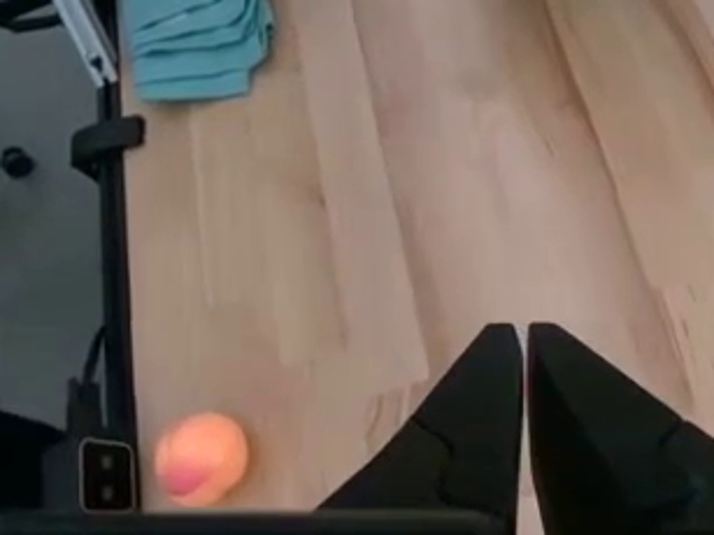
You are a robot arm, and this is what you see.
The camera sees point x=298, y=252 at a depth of 51.5 centimetres.
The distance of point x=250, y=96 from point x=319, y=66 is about 5.7 centimetres.
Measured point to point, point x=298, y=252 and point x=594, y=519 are 44.7 centimetres apart.
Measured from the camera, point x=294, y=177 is 53.6 centimetres away.
